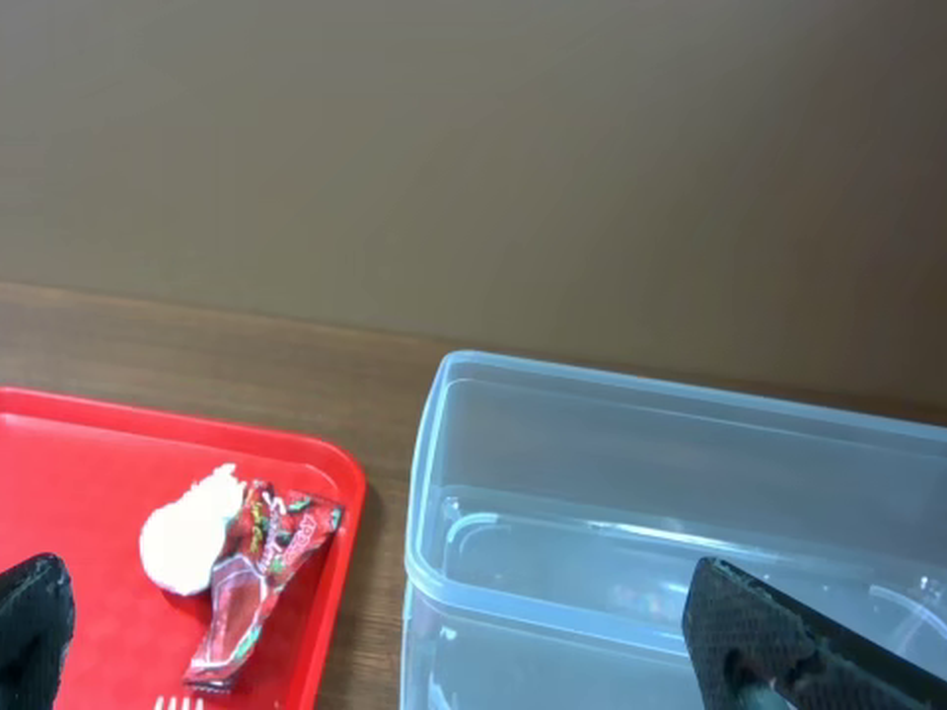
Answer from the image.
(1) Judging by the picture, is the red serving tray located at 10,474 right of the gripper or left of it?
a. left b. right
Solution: a.
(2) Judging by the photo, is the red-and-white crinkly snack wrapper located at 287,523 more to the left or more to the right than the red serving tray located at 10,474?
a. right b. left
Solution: a.
